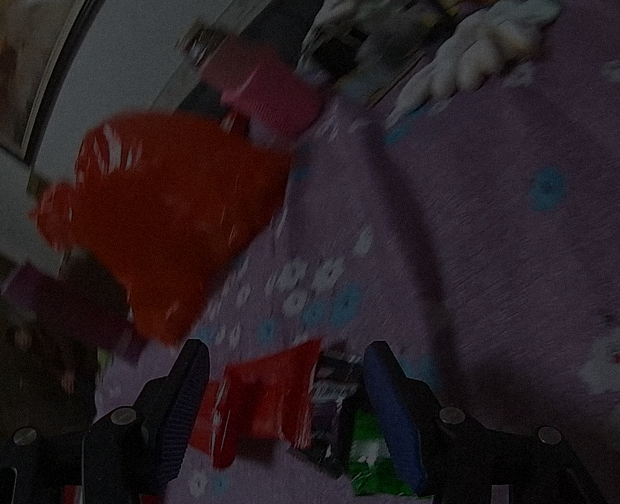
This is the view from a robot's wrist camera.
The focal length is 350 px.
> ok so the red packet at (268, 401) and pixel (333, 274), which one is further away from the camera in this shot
pixel (333, 274)
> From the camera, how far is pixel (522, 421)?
about 0.11m
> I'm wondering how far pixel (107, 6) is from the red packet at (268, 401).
about 1.87m
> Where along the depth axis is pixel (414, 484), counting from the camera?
about 0.07m
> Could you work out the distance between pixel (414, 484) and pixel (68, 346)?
about 2.67m
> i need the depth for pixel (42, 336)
about 1.93m
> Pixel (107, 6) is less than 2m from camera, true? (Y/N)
Y
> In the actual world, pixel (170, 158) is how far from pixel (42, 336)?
about 2.48m
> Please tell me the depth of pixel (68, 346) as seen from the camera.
about 2.01m
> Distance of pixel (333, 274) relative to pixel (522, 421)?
about 0.15m
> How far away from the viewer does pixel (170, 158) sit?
about 0.32m
